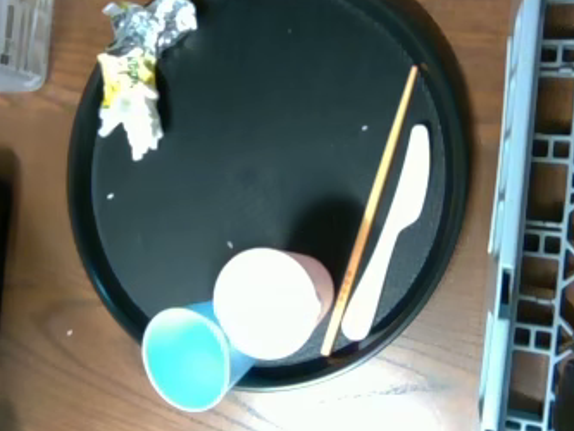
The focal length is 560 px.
(1) If the robot grabbed at the view's centre and missed the blue cup, which way should the next attempt move, right or left?
Solution: Left.
(2) Would the blue cup be in the half of this photo touching the neighbouring image if the neighbour went on the left?
Solution: Yes.
